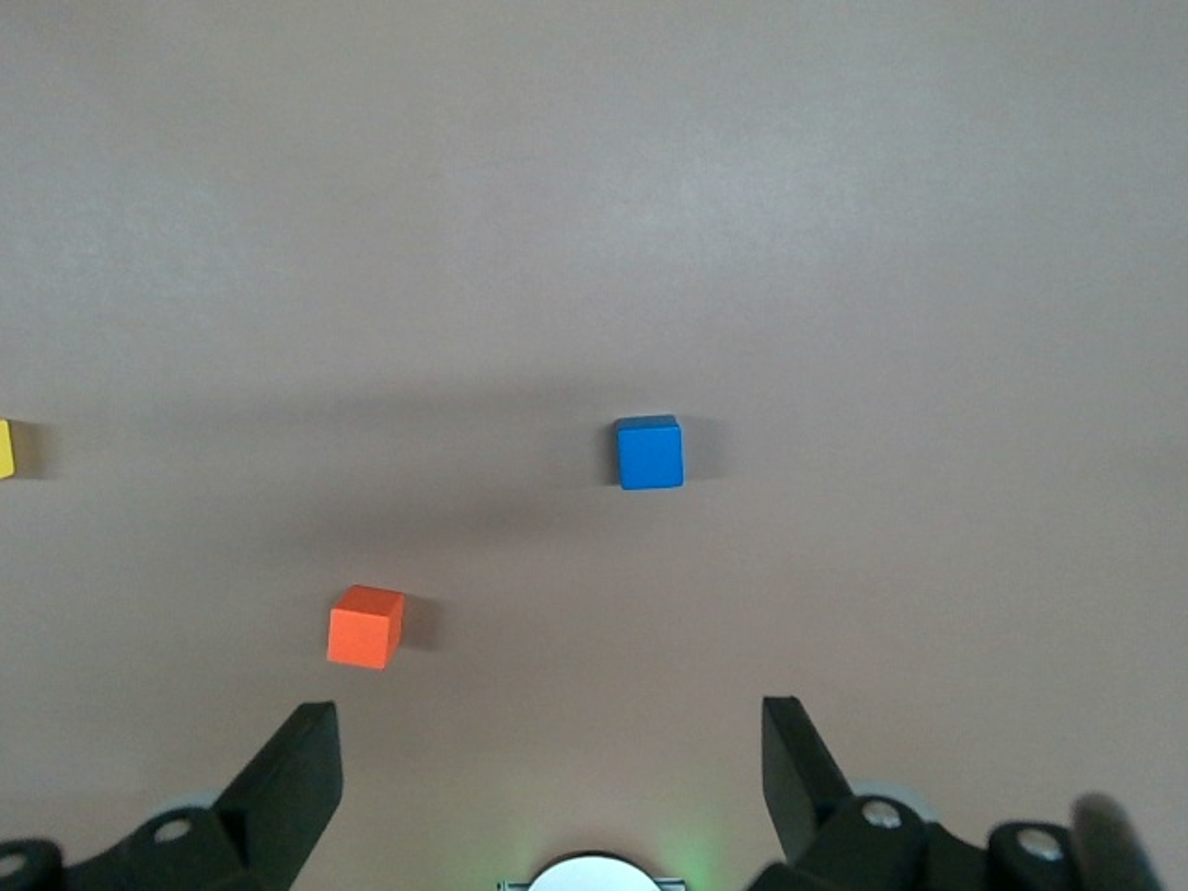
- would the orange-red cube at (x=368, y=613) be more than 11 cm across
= no
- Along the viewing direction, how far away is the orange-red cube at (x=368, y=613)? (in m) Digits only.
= 0.603
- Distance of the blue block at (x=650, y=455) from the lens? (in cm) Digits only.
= 56.1
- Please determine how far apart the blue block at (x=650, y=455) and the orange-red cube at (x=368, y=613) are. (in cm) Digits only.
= 27.3
